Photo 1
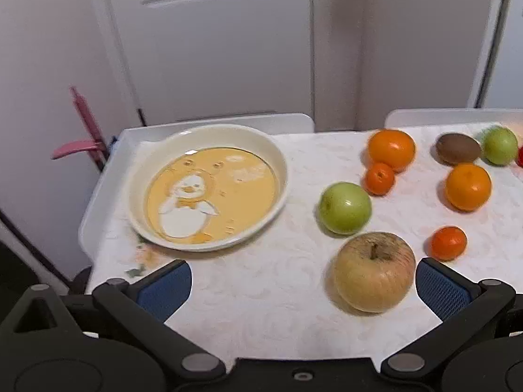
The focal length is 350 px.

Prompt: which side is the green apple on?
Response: right

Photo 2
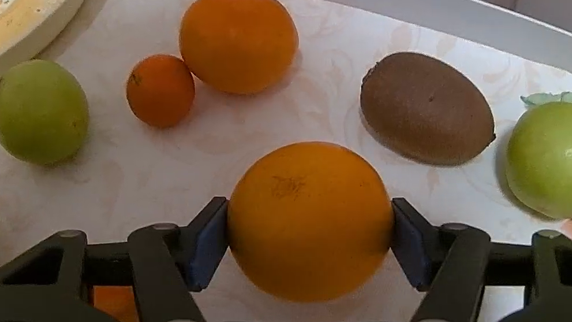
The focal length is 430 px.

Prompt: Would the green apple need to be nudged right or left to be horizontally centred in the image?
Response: left

